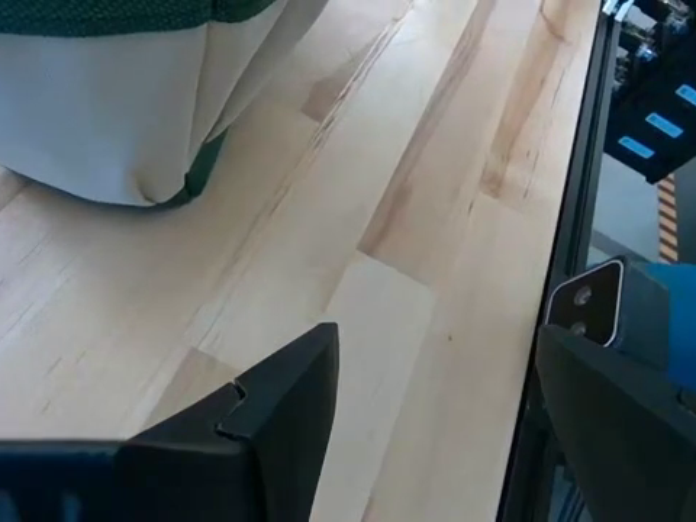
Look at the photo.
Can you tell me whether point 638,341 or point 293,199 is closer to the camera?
point 638,341
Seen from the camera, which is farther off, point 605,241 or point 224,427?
point 605,241
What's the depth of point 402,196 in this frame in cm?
24.0
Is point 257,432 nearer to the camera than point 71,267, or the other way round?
point 257,432
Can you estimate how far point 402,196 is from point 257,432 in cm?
19.2
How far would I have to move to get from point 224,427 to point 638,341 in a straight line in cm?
16.7
